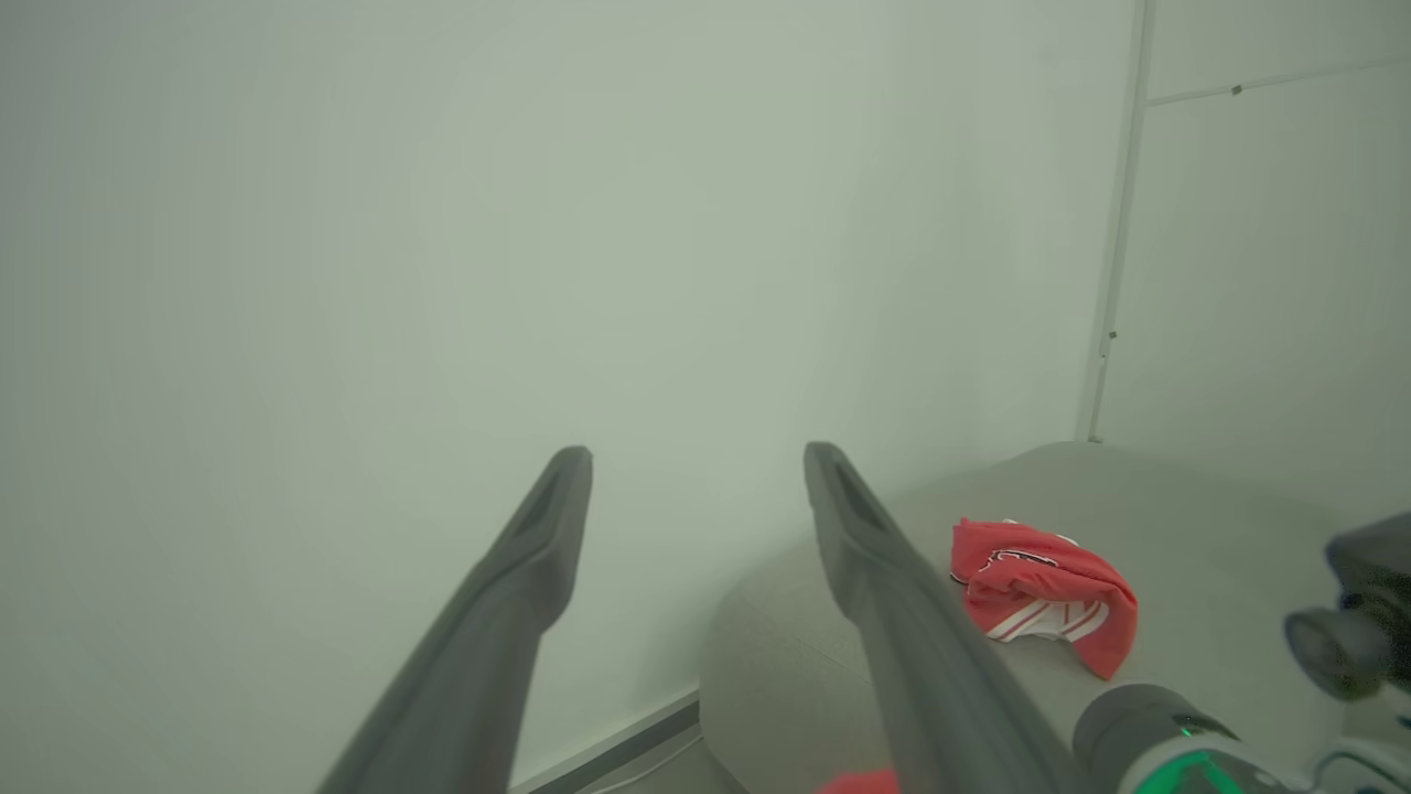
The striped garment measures 103mm across.
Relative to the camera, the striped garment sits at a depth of 489mm.
